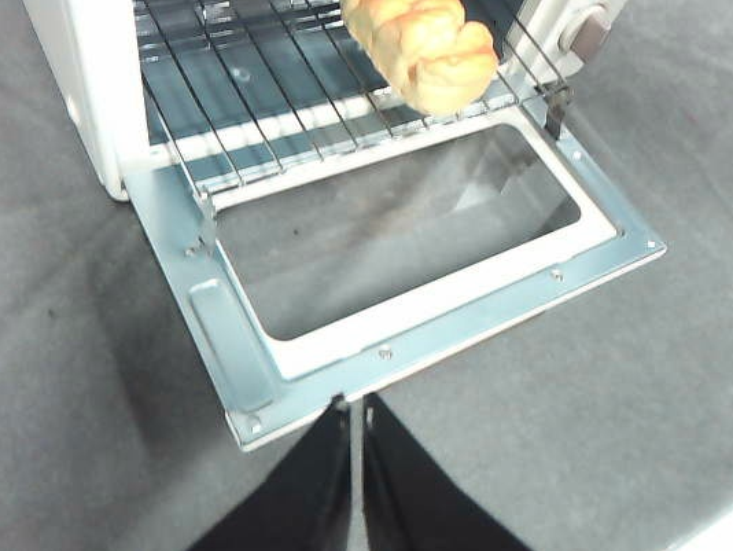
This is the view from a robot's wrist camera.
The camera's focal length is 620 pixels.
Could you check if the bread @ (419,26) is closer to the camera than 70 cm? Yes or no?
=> yes
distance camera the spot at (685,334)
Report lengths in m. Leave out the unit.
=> 0.428
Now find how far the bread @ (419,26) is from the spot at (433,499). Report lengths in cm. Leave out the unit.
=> 30.6
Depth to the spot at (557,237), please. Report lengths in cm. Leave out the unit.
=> 39.3
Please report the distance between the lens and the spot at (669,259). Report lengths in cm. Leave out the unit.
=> 45.9
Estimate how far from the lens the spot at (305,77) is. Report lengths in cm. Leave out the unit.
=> 43.0
